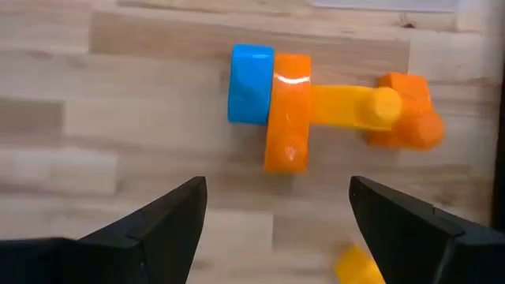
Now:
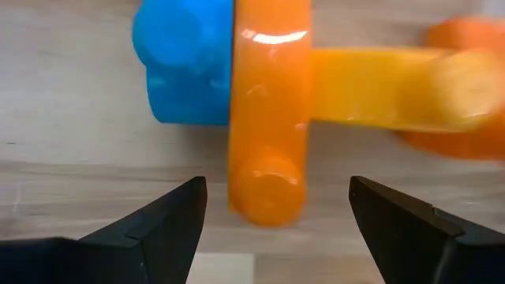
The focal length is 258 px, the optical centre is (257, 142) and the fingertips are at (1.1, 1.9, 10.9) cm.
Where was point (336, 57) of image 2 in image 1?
[325, 88]
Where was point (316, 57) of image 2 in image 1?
[315, 90]
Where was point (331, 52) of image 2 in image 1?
[323, 86]
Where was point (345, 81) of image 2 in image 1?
[329, 100]
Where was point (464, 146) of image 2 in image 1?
[394, 140]
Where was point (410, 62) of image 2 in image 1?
[361, 93]
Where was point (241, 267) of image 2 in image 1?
[263, 225]
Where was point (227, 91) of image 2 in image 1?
[268, 105]
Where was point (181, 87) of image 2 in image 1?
[248, 101]
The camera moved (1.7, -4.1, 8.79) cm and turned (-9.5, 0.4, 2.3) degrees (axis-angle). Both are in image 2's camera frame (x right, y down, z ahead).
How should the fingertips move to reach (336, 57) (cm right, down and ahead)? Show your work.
In image 1: (325, 88)
Lens distortion: small
With the camera's turn undone = (325, 88) rotated by (9.5, -0.4, -2.3) degrees = (323, 39)
Disparity in y = 39 - 57 = -18 px
Pixels from centre = 39 - 142 = -103 px
Depth = (focal length * move down - pixels from centre * move ahead) / disparity = (258 * (-4.1) - (-103) * 8.79) / (-18) = (-1057.8 - (-905.37)) / (-18) = -152.43 / (-18) = 8.5 cm
Right of the camera = (x - centre x) * depth / focal length = (336 - 257) * 8.5 / 258 = 2.6 cm
Down from the camera = (y - centre y) * depth / focal length = (57 - 142) * 8.5 / 258 = -2.8 cm
From the fingertips = (right, down, depth) - fingertips = (2.6, -2.8, 8.5) - (1.1, 1.9, 10.9) = (1.5, -4.7, -2.4) cm
Between the fingers? no
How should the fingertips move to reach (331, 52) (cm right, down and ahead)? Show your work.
In image 1: (323, 86)
Lens distortion: small, but the shift is too small to rely on once the turn is undone
Depth: about 9.5 cm
Right of the camera = (x - centre x) * depth / focal length = (331 - 257) * 9.5 / 258 = 2.7 cm
Down from the camera = (y - centre y) * depth / focal length = (52 - 142) * 9.5 / 258 = -3.3 cm
From the fingertips = (right, down, depth) - fingertips = (2.7, -3.3, 9.5) - (1.1, 1.9, 10.9) = (1.6, -5.2, -1.4) cm
Between the fingers? no
